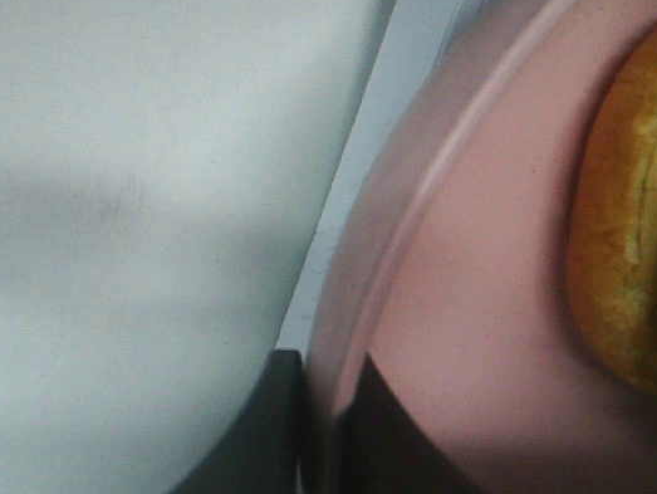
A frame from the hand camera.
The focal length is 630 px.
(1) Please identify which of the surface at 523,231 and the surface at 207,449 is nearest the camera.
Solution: The nearer one is the surface at 523,231.
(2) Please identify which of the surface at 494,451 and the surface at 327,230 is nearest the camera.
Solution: The nearer one is the surface at 494,451.
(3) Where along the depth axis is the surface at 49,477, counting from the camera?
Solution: I'd say 19.2 centimetres.
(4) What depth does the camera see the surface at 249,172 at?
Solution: Somewhere near 19.8 centimetres.
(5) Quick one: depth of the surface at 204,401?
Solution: It's 21.2 centimetres away.
